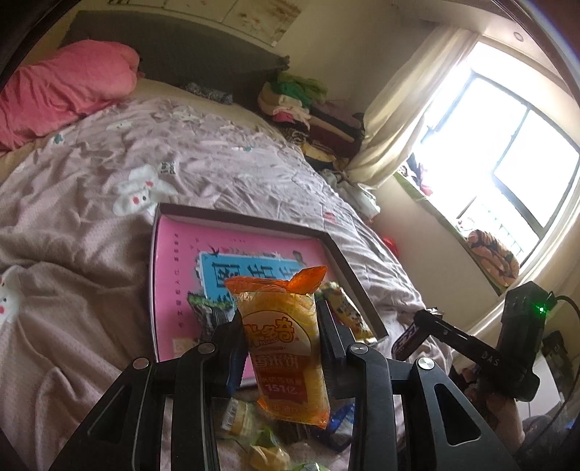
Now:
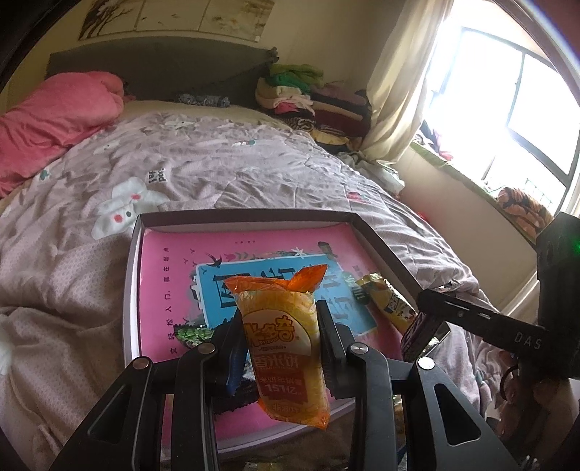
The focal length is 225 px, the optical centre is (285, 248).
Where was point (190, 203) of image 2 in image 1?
[195, 199]
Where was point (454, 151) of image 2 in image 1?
[434, 187]
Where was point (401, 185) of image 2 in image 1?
[377, 211]
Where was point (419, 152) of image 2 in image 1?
[400, 183]
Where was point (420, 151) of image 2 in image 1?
[401, 182]
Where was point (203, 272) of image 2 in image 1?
[205, 258]
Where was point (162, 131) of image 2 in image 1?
[171, 121]
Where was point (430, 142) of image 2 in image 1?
[414, 175]
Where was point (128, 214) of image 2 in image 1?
[143, 198]
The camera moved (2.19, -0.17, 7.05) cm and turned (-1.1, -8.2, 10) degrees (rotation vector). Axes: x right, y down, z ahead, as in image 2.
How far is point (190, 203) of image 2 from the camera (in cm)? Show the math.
In image 1: (195, 199)
Lens distortion: too large to triangulate
Depth by eye ≈ 29.5 cm
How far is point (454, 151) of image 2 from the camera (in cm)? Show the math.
In image 1: (434, 187)
Lens distortion: too large to triangulate
Depth by eye ≈ 158.1 cm
